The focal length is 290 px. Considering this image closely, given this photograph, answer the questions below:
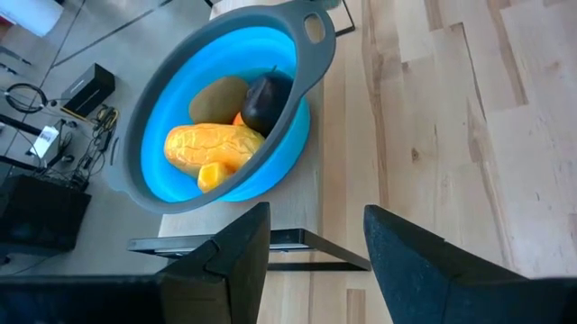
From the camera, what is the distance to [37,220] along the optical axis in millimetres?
2118

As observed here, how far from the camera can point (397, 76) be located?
1.405 ft

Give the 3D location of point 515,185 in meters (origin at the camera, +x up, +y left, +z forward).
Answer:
(-0.023, -0.237, 0.305)

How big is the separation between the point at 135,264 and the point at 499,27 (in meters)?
2.069

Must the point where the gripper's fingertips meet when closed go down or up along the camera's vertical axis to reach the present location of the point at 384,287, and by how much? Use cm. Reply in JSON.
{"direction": "down", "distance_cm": 1.8}

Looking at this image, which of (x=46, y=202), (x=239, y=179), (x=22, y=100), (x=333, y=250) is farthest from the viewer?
(x=22, y=100)

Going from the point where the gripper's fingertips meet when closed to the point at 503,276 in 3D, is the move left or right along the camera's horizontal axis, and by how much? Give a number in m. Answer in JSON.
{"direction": "right", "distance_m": 0.033}

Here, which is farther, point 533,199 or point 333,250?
point 533,199

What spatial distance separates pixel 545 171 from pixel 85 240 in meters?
2.700

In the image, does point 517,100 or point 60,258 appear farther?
point 60,258

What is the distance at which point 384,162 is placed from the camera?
0.387 meters

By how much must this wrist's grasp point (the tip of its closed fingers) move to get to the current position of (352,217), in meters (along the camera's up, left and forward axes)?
(-0.049, -0.070, 0.269)

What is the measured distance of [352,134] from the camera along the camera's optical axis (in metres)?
0.427

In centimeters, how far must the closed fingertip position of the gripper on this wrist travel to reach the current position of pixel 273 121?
15.5

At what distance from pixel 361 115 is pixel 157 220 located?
70.11 inches

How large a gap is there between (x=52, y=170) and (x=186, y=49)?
340.1 cm

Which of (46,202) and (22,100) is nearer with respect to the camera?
(46,202)

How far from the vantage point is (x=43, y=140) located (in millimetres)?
2975

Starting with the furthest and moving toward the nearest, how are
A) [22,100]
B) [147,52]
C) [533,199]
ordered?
[22,100] → [147,52] → [533,199]

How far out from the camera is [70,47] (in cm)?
397.3

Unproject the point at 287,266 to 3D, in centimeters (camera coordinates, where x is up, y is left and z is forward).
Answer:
(-13.9, 0.5, 39.5)

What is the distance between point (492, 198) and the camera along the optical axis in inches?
12.25

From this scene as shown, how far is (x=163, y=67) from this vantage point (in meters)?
0.304

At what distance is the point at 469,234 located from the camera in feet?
1.013

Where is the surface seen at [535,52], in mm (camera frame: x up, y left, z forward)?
(135, -294, 347)

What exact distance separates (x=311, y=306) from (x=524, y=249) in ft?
0.774

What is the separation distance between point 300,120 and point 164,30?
3.119 meters
